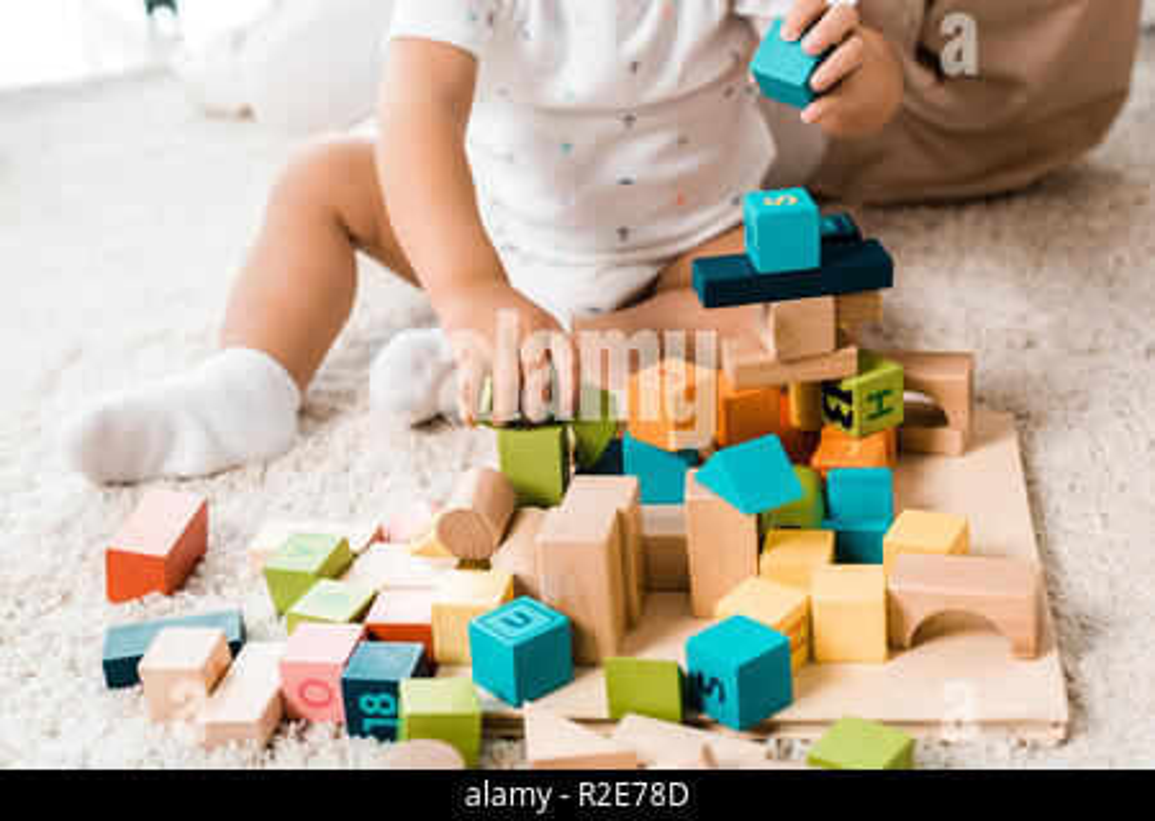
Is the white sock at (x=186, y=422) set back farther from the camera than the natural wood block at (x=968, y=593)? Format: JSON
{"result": true}
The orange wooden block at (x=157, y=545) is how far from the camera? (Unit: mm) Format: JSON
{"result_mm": 882}
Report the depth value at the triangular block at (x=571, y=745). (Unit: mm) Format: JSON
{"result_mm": 752}
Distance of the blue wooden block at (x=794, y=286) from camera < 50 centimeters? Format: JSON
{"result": false}
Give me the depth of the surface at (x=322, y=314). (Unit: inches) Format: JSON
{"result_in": 41.7}
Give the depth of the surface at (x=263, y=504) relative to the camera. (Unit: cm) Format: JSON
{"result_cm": 96.3}
